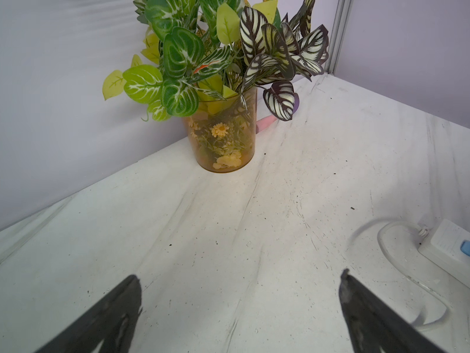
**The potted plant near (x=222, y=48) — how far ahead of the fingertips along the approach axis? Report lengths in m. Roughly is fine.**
0.21

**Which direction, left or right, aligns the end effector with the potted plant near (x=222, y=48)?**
left

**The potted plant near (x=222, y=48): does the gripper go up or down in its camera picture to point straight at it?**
up

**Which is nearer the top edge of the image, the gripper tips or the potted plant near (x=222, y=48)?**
the potted plant near (x=222, y=48)

